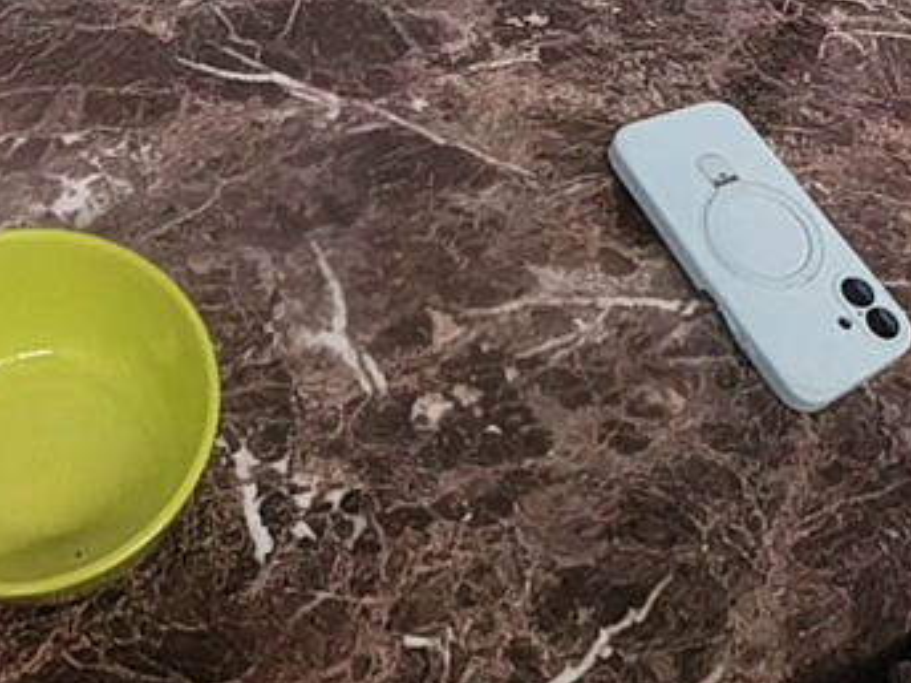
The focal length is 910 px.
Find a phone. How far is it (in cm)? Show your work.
Position in the image: (800, 298)
Endpoints: (657, 117), (863, 382)
Span in pixels = sqrt((863 - 657)**2 + (382 - 117)**2) = 336 px
Physical span ~ 14.9 cm
Depth = focal length * physical span / span in pixels = 910 * 14.9 / 336 = 40.4 cm
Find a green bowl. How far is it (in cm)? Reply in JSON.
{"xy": [19, 418], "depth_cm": 24.2}
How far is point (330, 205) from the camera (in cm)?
35.3
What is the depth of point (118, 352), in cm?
25.6
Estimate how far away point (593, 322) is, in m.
0.35
